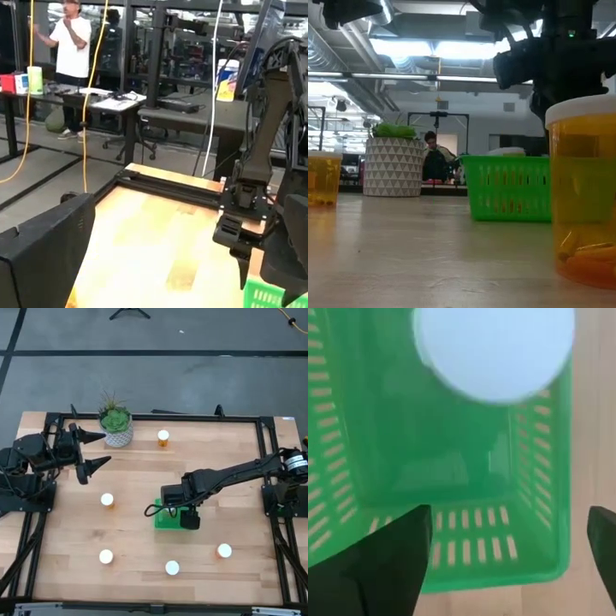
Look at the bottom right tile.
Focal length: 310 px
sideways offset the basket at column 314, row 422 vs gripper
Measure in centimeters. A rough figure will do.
left by 9

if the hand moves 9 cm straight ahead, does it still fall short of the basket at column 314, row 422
no

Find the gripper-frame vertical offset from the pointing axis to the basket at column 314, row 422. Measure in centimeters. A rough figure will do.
up by 3

